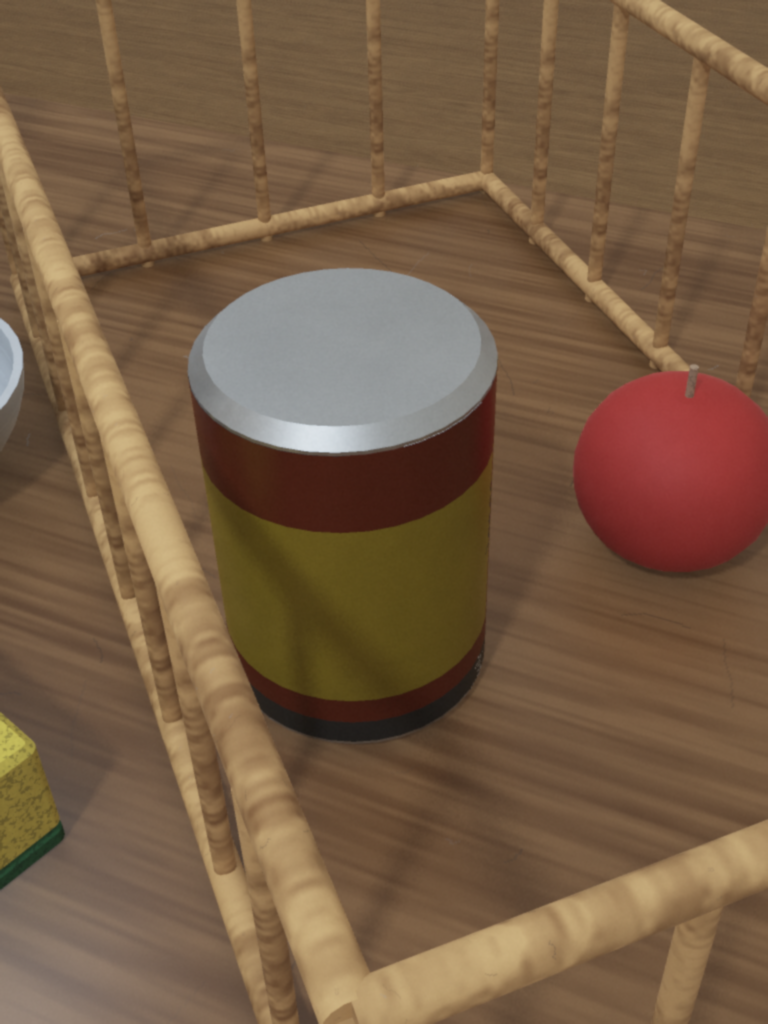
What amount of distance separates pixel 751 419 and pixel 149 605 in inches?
7.09

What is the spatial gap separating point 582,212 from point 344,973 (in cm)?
45.7

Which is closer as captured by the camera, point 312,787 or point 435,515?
point 435,515

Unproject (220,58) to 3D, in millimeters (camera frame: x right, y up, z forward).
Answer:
(-373, 1035, 2859)

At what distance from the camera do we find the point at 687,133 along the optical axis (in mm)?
411

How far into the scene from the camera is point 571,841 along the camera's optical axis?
32.1 centimetres

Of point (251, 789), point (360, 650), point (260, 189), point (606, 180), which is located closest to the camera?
point (251, 789)

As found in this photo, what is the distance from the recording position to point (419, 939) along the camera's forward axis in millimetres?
301

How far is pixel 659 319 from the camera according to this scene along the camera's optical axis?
0.459 metres

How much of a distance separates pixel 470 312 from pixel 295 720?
4.70 inches

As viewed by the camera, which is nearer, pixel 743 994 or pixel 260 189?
pixel 743 994

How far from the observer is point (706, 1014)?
11.26 inches

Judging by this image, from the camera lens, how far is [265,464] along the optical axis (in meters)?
0.280

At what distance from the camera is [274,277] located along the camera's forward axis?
1.734ft

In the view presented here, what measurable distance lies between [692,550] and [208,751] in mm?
162

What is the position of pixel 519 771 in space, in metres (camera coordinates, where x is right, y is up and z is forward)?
(0.036, -0.070, 0.337)

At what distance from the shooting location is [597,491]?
0.369 m

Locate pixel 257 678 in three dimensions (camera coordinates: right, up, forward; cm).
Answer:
(-3.4, -4.5, 33.9)

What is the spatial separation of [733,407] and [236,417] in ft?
0.519

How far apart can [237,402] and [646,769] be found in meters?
0.151

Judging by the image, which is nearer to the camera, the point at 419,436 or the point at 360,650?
the point at 419,436

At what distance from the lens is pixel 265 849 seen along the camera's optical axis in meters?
0.177

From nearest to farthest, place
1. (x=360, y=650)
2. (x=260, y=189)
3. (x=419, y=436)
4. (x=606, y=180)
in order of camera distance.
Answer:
1. (x=419, y=436)
2. (x=360, y=650)
3. (x=606, y=180)
4. (x=260, y=189)
